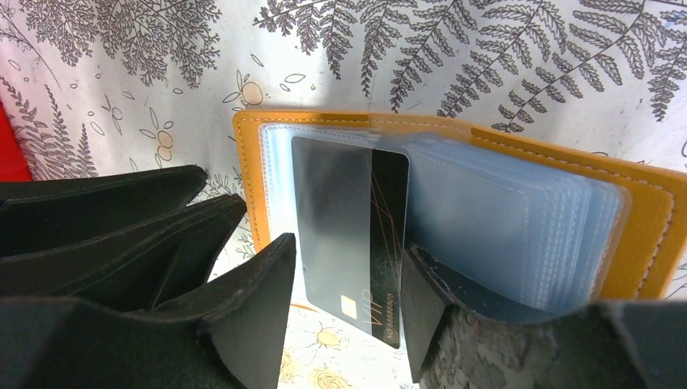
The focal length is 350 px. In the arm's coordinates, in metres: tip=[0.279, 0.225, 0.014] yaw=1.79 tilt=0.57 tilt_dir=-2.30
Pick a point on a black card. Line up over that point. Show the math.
Black card: at (349, 177)
Where the gripper would land: (345, 241)
Offset right in the image ≈ 0.004 m
Offset up in the image ≈ 0.031 m
Image right, in the arm's axes = (cos(yaw), sin(yaw)) = (cos(1.79), sin(1.79)) = (-0.217, 0.976)
Image up, in the arm's axes = (-sin(yaw), cos(yaw)) = (-0.976, -0.217)
Move = offset right × image right + offset up × image up = 0.004 × (-0.217, 0.976) + 0.031 × (-0.976, -0.217) = (-0.031, -0.003) m
New position = tip + move = (0.279, 0.225) + (-0.031, -0.003) = (0.248, 0.222) m
Length of the move = √((-0.031)² + (-0.003)²) = 0.031 m
Lined up before moving (within 0.02 m)? 0.031 ≥ 0.02, so no
